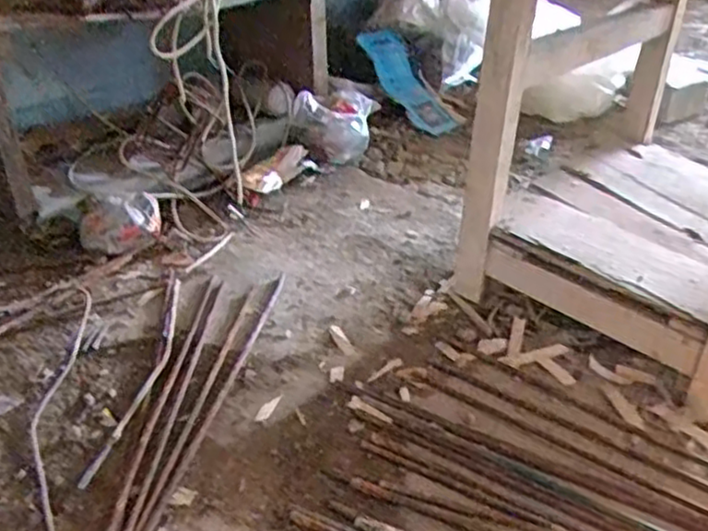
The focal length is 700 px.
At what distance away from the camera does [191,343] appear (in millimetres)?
1090

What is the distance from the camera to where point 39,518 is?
0.831 m

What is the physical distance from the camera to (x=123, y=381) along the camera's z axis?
1022mm

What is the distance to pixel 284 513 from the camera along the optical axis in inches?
32.95

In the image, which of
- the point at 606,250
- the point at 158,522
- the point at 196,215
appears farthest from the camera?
the point at 196,215

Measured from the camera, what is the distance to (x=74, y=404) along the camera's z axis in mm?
991

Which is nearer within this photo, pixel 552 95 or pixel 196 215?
pixel 196 215

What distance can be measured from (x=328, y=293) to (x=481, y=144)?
0.366 meters

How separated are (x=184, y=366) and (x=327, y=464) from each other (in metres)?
0.284

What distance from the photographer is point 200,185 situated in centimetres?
148.1

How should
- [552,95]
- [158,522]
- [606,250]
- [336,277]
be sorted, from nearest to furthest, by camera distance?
[158,522], [606,250], [336,277], [552,95]

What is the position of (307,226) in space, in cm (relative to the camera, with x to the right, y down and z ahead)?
(-9.4, -7.9, 141.5)

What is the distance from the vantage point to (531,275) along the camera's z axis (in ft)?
3.680

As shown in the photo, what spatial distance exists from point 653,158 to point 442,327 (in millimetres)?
604

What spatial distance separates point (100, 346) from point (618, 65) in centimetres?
152.7

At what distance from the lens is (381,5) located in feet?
6.340

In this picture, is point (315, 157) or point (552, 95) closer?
point (315, 157)

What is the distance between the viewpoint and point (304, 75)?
5.502ft

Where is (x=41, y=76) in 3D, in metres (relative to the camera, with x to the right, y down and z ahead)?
(-0.615, -0.373, 1.382)

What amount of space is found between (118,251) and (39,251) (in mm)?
180

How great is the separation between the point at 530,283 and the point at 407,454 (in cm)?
38.1

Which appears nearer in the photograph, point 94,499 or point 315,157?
point 94,499

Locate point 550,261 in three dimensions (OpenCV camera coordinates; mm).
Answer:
(300, -6, 1070)
